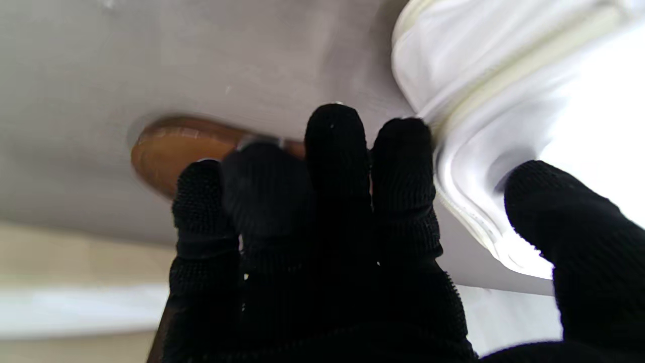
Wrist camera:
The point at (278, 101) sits 17.9 centimetres from the camera.
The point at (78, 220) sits 32.1 centimetres from the camera.
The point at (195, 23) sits 13.8 centimetres from the camera.
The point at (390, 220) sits 8.2 centimetres from the camera.
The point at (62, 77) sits 16.2 centimetres from the camera.
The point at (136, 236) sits 36.8 centimetres from the camera.
